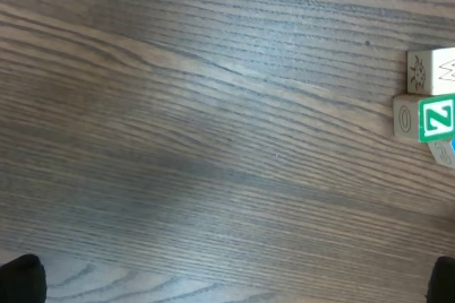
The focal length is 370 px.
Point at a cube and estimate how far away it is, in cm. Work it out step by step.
Pixel: (439, 67)
Edges: (440, 49), (440, 94)
Size in the image = 94 - 49 = 45 px
Physical size ~ 3.0 cm
Depth = focal length * physical size / size in the image = 370 * 3.0 / 45 = 24.7 cm
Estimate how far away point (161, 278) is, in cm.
27.6
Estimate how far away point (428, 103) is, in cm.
24.6
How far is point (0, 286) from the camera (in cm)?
7.7
